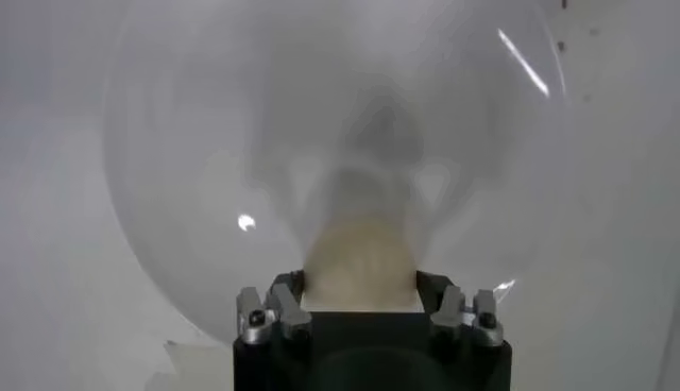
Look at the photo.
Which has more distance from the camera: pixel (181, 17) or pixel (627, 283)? pixel (627, 283)
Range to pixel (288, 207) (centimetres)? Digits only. 25.5
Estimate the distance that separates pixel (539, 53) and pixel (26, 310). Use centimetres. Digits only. 41.1
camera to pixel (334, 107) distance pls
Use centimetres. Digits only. 24.8
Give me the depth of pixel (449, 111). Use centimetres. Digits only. 25.5
